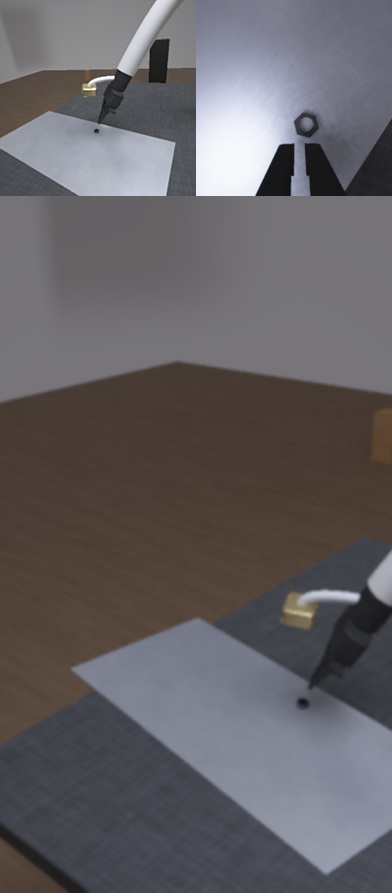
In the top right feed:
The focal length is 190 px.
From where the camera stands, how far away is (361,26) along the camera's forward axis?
15.2 cm

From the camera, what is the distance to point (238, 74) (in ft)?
0.48

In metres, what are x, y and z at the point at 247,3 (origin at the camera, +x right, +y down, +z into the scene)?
(-0.036, -0.073, 0.153)

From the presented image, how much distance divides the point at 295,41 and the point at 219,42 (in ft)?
0.19

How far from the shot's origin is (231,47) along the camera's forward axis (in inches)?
5.88

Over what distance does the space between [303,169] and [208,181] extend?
0.07 m

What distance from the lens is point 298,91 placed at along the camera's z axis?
0.15 m

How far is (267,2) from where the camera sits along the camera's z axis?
0.15 meters

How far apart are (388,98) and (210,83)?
136mm

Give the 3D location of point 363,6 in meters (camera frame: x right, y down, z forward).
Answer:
(0.055, -0.072, 0.153)

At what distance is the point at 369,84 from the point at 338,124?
3.9 centimetres

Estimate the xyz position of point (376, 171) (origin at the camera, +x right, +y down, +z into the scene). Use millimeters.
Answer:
(61, 54, 143)

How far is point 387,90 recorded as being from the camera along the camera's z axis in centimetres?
14.8

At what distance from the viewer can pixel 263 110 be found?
0.478ft

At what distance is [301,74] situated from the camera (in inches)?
5.83

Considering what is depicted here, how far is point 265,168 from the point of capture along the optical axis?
142 millimetres

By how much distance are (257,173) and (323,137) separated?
0.05 meters
